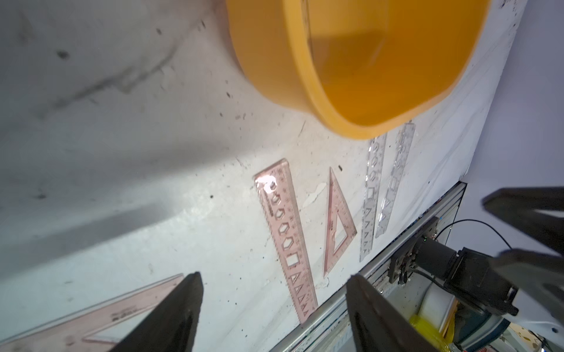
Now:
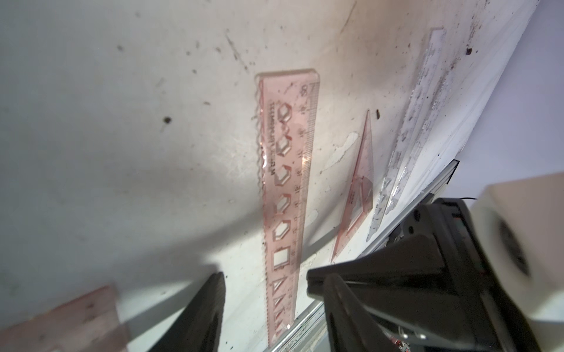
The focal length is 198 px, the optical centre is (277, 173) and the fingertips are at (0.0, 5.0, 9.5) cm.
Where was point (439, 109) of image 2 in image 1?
[408, 150]
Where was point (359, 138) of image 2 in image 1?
[327, 185]
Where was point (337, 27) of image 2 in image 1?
[295, 135]
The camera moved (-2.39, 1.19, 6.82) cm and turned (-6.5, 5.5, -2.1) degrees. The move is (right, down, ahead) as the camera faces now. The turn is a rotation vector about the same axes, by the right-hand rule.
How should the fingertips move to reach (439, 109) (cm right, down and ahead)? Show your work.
Same point in image 1: (408, 150)
Lens distortion: small
Without the rotation = (408, 150) rotated by (6.5, -5.5, 2.1) degrees = (385, 133)
Shift in x = 385 - 439 = -54 px
Pixels from centre = 385 - 277 = 108 px
Depth = (focal length × move right - pixels from centre × move ahead) / shift = (198 × (-2.39) - 108 × 6.82) / (-54) = (-473.22 - 736.56) / (-54) = -1209.78 / (-54) = 22.4 cm
Right of the camera ≈ 18.4 cm
Down from the camera ≈ -6.8 cm
From the fingertips = (right, down, depth) - fingertips = (18.4, -6.8, 22.4) - (0.0, 5.0, 9.5) = (18.4, -11.8, 12.9) cm
Would closing now pinch that exact spot? no
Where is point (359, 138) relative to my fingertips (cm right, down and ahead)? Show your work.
Same point in image 1: (327, 185)
Lens distortion: small
Without the rotation = (327, 185) rotated by (6.5, -5.5, 2.1) degrees = (307, 164)
Shift in x = 307 - 359 = -52 px
Pixels from centre = 307 - 277 = 30 px
Depth = (focal length × move right - pixels from centre × move ahead) / shift = (198 × (-2.39) - 30 × 6.82) / (-52) = (-473.22 - 204.6) / (-52) = -677.82 / (-52) = 13.0 cm
Right of the camera ≈ 5.4 cm
Down from the camera ≈ -2.1 cm
From the fingertips = (right, down, depth) - fingertips = (5.4, -2.1, 13.0) - (0.0, 5.0, 9.5) = (5.4, -7.1, 3.5) cm
Would closing now pinch that exact spot? no
